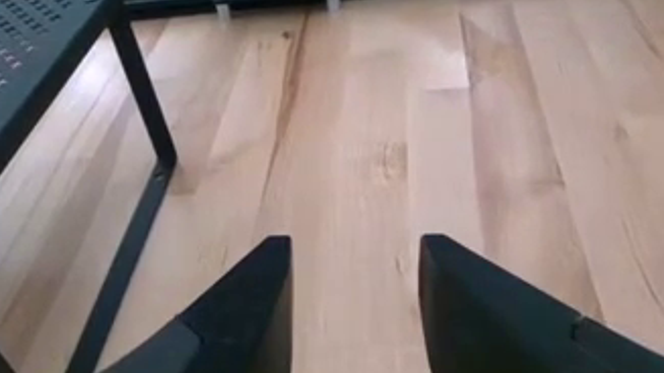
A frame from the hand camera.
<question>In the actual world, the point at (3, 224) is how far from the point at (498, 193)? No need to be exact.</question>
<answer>330 millimeters</answer>
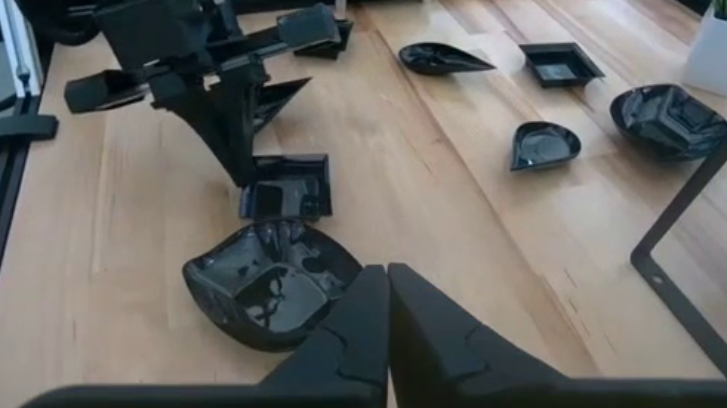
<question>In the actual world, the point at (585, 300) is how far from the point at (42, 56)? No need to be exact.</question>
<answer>511 millimeters</answer>
